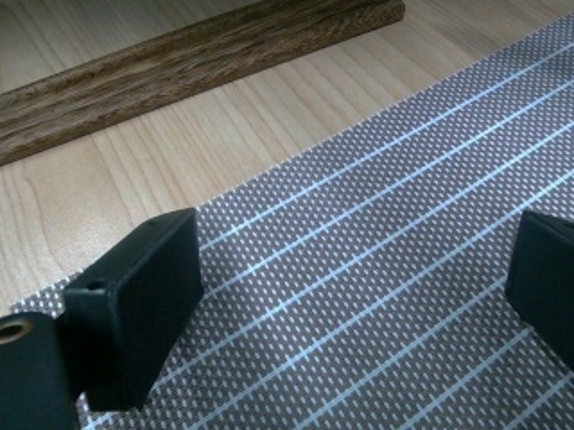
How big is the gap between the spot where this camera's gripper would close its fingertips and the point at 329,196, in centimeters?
1.5

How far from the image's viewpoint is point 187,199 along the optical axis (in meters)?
0.116

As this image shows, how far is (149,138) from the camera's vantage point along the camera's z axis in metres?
0.128

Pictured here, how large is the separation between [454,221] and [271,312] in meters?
0.056

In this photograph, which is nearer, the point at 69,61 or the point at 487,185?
the point at 487,185

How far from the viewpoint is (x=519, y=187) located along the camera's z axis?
109 mm

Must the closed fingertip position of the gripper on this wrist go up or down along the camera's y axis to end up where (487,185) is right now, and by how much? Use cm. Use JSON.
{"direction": "up", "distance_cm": 1.7}

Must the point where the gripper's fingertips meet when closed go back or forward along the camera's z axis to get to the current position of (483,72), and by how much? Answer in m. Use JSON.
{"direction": "forward", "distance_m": 0.020}

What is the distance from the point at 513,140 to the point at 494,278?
4.8cm

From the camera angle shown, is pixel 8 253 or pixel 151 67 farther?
pixel 151 67

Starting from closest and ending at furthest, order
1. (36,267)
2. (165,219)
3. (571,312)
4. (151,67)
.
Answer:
(571,312)
(165,219)
(36,267)
(151,67)

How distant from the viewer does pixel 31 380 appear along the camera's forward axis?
0.052 meters

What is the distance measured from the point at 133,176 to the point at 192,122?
0.026 meters

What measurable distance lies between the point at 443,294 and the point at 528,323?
0.021m

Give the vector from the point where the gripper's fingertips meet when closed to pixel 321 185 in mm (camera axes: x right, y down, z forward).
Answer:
(-6, -17, 3)

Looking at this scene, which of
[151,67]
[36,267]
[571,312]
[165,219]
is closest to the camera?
[571,312]

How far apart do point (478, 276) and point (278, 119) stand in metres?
0.077

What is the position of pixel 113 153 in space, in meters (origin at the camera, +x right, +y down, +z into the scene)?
(-0.054, -0.020, 0.126)

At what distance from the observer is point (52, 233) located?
0.375 ft

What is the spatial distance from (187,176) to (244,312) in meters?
0.046

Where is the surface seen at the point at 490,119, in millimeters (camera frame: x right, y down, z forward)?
(66, -31, 122)

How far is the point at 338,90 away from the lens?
0.435 ft

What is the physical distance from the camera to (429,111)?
0.410 feet

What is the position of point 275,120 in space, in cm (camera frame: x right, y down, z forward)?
(-0.4, -3.1, 12.8)

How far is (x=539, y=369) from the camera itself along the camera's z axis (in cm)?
8.7

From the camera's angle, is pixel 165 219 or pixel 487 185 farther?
pixel 487 185

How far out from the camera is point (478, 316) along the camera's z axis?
0.094 m
